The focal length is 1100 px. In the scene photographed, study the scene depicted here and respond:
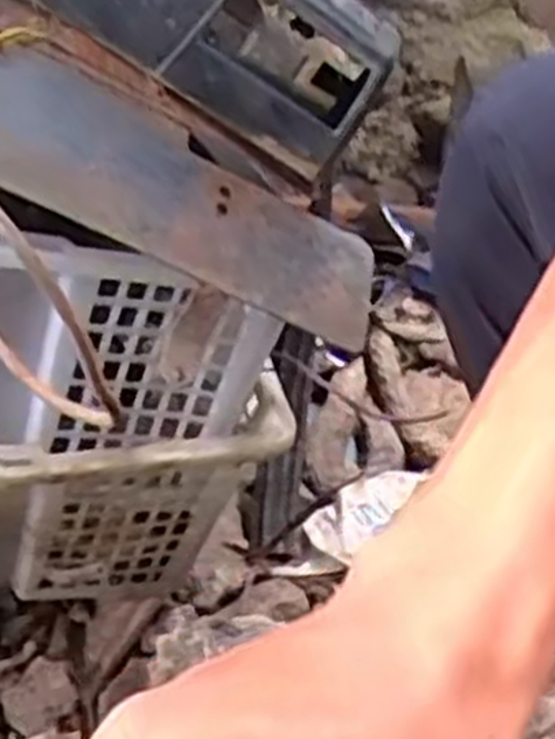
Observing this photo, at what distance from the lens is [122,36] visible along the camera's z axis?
1.726 ft

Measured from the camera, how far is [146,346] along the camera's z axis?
568 mm

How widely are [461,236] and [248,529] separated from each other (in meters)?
0.357

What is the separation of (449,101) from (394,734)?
0.863 m

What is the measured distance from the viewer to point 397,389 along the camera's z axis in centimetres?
85.9

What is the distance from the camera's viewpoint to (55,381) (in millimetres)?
546

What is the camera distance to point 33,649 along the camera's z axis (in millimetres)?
704

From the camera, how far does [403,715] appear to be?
0.757 ft

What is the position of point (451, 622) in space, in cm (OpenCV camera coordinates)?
(3.9, 5.6, 25.1)

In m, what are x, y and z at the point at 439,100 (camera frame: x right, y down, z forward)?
(0.150, -0.251, 1.016)

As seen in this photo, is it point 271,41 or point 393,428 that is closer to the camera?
point 271,41

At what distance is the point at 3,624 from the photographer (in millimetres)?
716

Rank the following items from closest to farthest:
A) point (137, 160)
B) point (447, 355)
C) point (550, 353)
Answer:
point (550, 353), point (137, 160), point (447, 355)

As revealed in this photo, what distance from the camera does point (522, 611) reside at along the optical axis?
255mm

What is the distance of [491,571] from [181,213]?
30.3 centimetres

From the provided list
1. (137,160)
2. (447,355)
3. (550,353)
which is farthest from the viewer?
(447,355)

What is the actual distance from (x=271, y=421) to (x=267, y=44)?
0.663 ft

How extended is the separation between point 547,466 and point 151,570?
0.445m

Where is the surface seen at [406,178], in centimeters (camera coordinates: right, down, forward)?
(12.1, -18.0, 102.9)

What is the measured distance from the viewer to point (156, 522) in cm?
64.3

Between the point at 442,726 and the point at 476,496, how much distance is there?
0.065 meters

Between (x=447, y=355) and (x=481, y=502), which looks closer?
(x=481, y=502)

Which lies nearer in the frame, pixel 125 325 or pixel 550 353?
pixel 550 353
